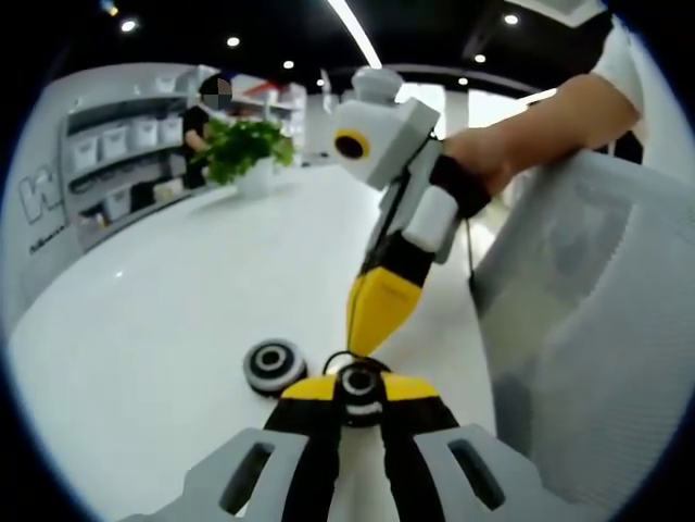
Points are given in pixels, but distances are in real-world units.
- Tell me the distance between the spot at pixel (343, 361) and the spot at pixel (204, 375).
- 10.9 centimeters.
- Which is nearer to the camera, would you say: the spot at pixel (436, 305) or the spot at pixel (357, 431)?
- The spot at pixel (357, 431).
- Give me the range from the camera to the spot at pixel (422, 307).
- 20.5 centimeters.
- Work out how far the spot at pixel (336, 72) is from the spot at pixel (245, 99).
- 261.4 centimeters.
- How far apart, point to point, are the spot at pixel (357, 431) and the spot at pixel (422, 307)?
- 12.8 centimeters.
